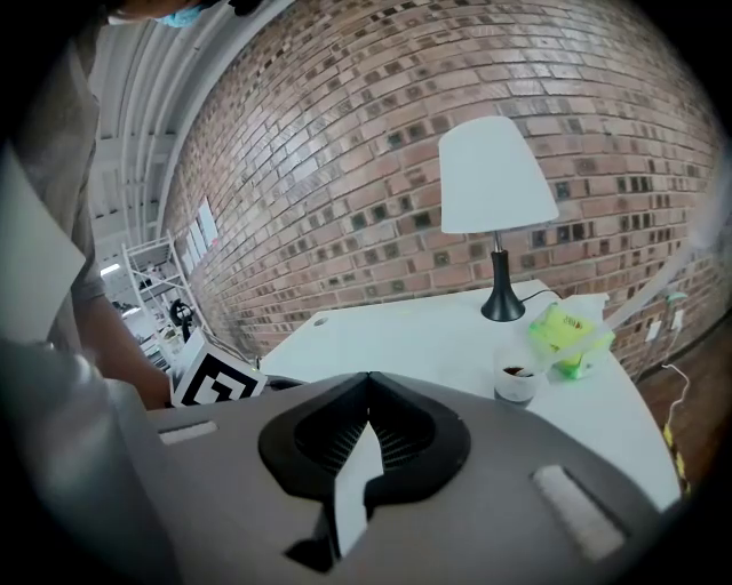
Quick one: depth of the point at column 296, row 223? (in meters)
0.608 metres
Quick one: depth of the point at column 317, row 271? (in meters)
0.658 metres
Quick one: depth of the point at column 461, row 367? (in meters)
0.243 metres
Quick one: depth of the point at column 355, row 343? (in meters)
0.421 metres
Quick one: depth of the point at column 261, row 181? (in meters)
0.593 metres
